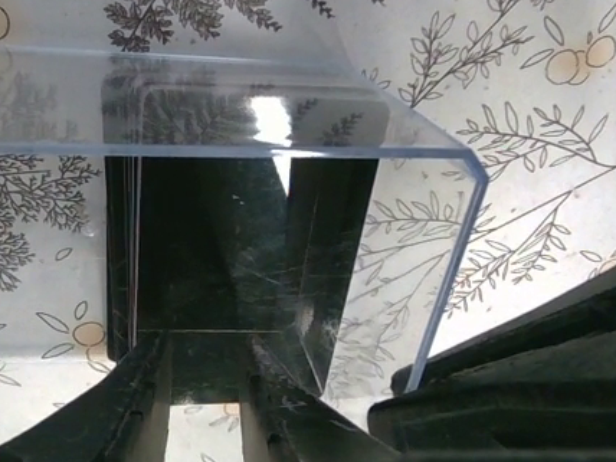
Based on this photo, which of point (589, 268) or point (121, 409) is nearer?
point (121, 409)

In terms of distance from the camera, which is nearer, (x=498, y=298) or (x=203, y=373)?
(x=203, y=373)

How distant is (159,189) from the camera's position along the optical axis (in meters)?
0.15

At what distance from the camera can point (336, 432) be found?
0.282ft

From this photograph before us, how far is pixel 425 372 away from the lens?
0.13 m

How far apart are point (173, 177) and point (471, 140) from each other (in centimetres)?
8.4

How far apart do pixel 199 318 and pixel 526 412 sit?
0.10 m

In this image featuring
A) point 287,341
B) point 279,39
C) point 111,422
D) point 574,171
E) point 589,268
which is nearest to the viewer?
point 111,422

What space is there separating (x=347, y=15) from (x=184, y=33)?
1.54 inches

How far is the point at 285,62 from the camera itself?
155mm

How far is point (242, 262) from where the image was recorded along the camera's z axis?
6.34 inches

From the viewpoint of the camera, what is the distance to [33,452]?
0.228 ft

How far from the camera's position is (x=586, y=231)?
20.8cm

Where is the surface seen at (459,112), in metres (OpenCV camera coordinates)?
(0.039, -0.031, 0.175)

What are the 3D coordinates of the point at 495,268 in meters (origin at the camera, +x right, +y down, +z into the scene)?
(0.058, 0.012, 0.206)

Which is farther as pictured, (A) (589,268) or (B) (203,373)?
(A) (589,268)

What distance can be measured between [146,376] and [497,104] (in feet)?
0.40

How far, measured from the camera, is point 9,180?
14.8cm

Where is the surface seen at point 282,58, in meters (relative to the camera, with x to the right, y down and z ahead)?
(-0.007, -0.042, 0.154)

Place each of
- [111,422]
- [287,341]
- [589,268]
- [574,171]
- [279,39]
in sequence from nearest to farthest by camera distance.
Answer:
1. [111,422]
2. [279,39]
3. [287,341]
4. [574,171]
5. [589,268]

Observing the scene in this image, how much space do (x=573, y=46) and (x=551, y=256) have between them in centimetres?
6.6

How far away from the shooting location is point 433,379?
0.13 meters

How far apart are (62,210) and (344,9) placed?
0.09m
